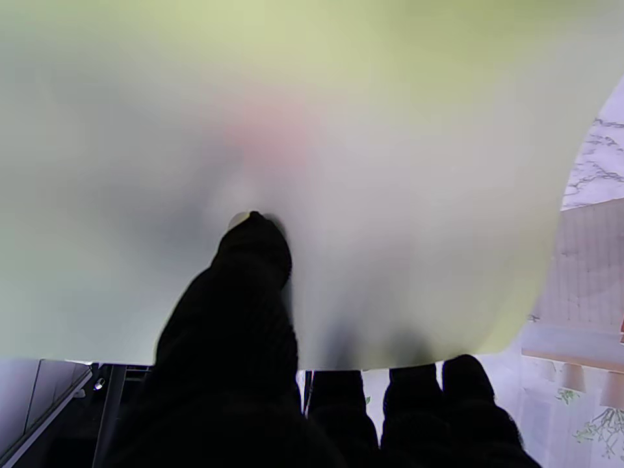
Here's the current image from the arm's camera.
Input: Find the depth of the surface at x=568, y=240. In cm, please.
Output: 52.0cm
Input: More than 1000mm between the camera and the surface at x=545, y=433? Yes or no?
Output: no
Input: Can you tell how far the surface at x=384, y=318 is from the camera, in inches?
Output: 5.1in
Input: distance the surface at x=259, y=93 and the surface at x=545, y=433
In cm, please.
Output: 64.3cm
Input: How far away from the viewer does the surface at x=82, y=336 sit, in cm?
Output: 12.1cm
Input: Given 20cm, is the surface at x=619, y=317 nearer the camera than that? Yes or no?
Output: no
